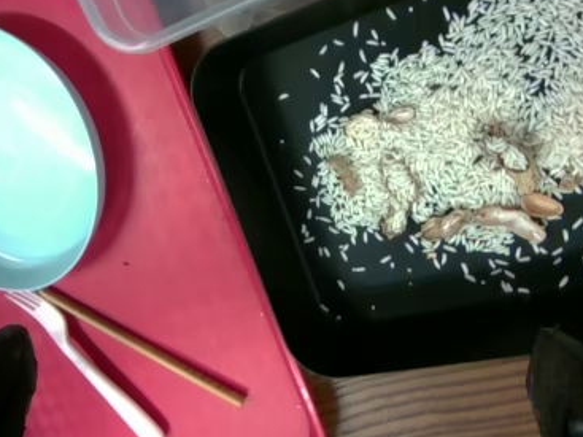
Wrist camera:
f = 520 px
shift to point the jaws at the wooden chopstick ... 3.7 cm to the left; 21.3 cm down
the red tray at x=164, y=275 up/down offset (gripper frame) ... 13.9 cm down
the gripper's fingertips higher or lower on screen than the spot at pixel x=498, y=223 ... lower
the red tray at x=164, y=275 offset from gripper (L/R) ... 7.9 cm to the left
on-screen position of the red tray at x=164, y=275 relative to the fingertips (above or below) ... above
